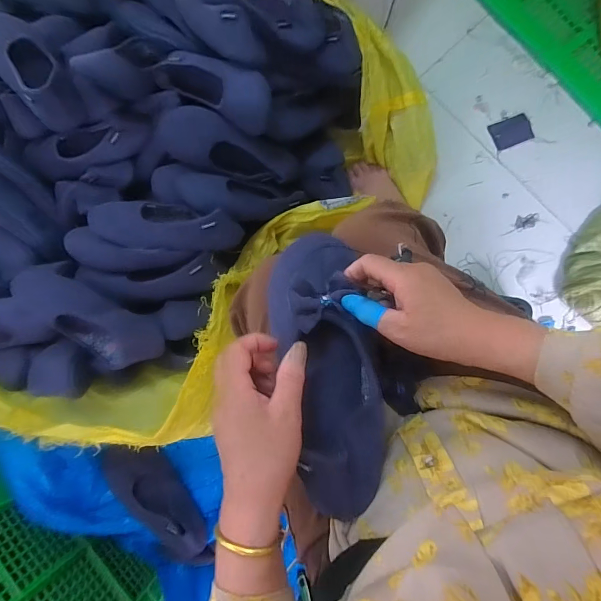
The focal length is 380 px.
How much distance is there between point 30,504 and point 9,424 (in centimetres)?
17.3

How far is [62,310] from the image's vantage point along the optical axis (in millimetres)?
610

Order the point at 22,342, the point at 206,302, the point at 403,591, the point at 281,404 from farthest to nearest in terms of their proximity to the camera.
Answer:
the point at 22,342 → the point at 206,302 → the point at 281,404 → the point at 403,591

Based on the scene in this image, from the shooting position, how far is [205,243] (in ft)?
2.221

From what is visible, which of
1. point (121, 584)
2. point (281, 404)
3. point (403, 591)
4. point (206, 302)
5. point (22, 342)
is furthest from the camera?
point (121, 584)

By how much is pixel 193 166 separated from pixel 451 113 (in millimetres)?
575

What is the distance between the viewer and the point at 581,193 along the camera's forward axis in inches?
30.67

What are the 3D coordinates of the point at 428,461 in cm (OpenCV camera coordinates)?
(10.9, 13.7, 32.0)

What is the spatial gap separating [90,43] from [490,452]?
36.66 inches

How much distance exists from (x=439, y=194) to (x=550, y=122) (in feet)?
0.857

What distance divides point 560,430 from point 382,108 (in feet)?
2.186

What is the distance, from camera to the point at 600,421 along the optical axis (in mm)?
257

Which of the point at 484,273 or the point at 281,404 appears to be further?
the point at 484,273

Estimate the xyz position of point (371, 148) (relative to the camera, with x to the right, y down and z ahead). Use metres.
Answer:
(0.149, -0.318, 0.785)

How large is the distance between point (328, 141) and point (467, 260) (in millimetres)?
397

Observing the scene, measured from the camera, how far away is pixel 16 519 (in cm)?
73.0

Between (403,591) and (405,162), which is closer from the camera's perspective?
(403,591)

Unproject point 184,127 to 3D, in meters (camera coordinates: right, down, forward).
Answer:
(-0.206, -0.308, 0.668)

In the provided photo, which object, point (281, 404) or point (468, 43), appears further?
point (468, 43)

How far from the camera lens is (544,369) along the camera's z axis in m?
0.274

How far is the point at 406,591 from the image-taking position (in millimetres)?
198

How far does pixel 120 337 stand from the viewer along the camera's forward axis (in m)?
0.620

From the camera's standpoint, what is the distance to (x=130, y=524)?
2.385 feet
